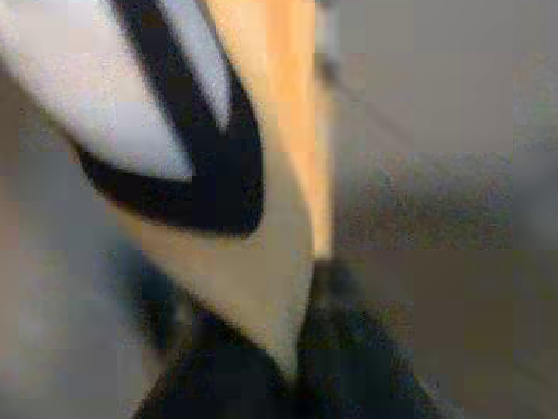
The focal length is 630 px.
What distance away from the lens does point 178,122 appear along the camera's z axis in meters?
0.065

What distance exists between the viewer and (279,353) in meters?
0.070

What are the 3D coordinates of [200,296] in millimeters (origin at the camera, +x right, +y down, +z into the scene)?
(-9, 9, 68)

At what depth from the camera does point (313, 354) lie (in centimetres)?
6.9

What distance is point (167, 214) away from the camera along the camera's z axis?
66 millimetres

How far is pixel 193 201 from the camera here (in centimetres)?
6.6

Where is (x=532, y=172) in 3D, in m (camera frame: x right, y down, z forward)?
(0.350, -0.051, 0.911)

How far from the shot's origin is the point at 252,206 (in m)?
0.069

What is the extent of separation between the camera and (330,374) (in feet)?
0.221

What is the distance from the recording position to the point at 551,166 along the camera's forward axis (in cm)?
92.9

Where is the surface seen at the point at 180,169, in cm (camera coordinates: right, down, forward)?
(-1.1, -0.4, 6.6)

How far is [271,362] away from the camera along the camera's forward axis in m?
0.069
